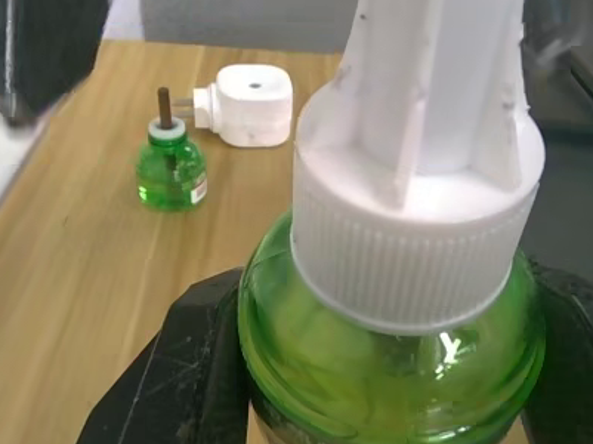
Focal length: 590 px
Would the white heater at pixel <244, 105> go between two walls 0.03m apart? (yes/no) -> No
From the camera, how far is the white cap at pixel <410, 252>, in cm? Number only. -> 5.8
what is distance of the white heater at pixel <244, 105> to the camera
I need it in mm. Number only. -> 409
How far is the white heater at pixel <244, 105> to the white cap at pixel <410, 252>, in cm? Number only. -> 36.9
